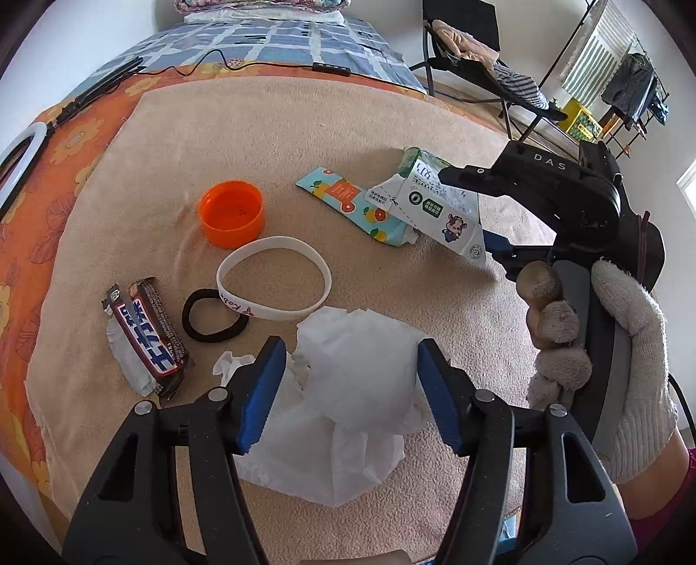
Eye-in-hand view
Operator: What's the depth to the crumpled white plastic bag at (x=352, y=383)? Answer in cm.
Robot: 10.0 cm.
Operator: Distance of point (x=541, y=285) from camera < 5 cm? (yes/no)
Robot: No.
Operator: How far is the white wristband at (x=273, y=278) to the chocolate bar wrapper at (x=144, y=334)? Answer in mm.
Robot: 94 mm.
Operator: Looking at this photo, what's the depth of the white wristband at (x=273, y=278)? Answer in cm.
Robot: 17.3 cm.
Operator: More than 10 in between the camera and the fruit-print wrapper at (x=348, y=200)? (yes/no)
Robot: No.
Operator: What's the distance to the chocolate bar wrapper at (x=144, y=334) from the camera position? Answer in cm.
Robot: 12.1 cm.
